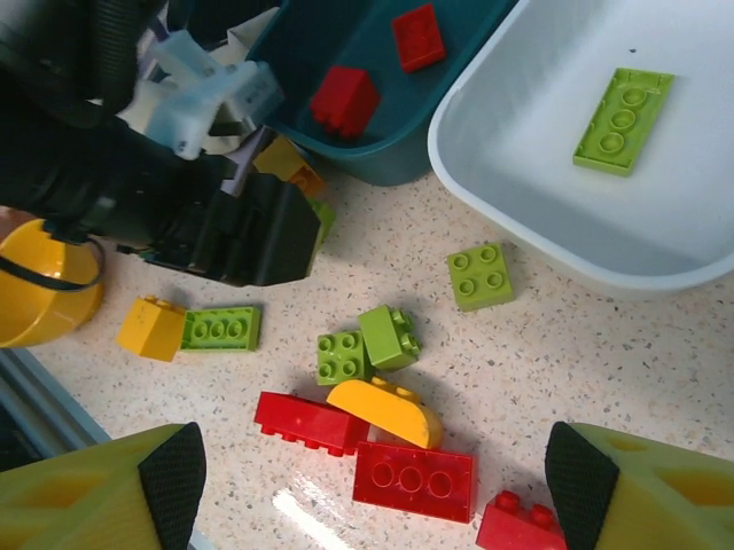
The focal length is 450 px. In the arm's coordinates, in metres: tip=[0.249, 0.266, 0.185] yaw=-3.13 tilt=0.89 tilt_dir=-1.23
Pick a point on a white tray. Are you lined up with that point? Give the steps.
White tray: at (648, 234)
Going straight down, the gripper lands at: (494, 450)
Gap right in the image ≈ 0.096 m
Gap up in the image ≈ 0.109 m
Image right, in the arm's axes = (cos(yaw), sin(yaw)) = (cos(-3.13), sin(-3.13)) = (-1.000, -0.012)
Image up, in the arm's axes = (-sin(yaw), cos(yaw)) = (0.012, -1.000)
Move = gap right × image right + gap up × image up = 0.096 × (-1.000, -0.012) + 0.109 × (0.012, -1.000) = (-0.095, -0.110) m
Target = tip + move = (0.249, 0.266) + (-0.095, -0.110) = (0.154, 0.156) m
Length of the move = √((-0.095)² + (-0.110)²) = 0.145 m
Lined up (within 0.02 m)? 0.145 ≥ 0.02, so no
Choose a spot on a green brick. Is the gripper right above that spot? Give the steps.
Green brick: at (621, 126)
Going straight down, the gripper lands at: (494, 450)
Gap right in the image ≈ 0.094 m
Gap up in the image ≈ 0.175 m
Image right, in the arm's axes = (cos(yaw), sin(yaw)) = (cos(-3.13), sin(-3.13)) = (-1.000, -0.012)
Image up, in the arm's axes = (-sin(yaw), cos(yaw)) = (0.012, -1.000)
Move = gap right × image right + gap up × image up = 0.094 × (-1.000, -0.012) + 0.175 × (0.012, -1.000) = (-0.092, -0.176) m
Target = tip + move = (0.249, 0.266) + (-0.092, -0.176) = (0.157, 0.090) m
Length of the move = √((-0.092)² + (-0.176)²) = 0.199 m
Lined up (within 0.02 m)? 0.199 ≥ 0.02, so no
